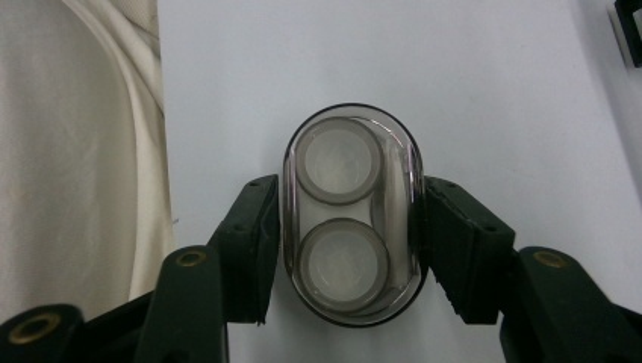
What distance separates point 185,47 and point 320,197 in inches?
3.33

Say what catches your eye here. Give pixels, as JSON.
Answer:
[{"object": "small clear oval case", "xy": [352, 214]}]

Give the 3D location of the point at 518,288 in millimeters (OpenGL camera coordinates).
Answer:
(38, -20, -62)

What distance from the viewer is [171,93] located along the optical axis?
12.0 cm

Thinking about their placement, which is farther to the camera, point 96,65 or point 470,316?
point 96,65

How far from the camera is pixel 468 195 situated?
0.079 m

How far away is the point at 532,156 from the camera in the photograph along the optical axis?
0.114 m

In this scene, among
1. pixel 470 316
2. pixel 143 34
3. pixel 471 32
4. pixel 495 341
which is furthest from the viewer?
pixel 143 34

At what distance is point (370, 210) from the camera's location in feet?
0.274

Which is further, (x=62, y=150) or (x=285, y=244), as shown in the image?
(x=62, y=150)

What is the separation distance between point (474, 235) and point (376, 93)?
69 millimetres

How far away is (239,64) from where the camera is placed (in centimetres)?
12.2

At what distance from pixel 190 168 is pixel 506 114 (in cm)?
11.4

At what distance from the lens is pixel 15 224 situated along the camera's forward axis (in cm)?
10.9

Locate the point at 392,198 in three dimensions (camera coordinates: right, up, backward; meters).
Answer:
(0.018, -0.005, -0.084)

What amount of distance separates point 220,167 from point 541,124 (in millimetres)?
115

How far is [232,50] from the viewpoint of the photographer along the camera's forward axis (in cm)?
12.3

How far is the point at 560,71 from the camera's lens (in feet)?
0.393
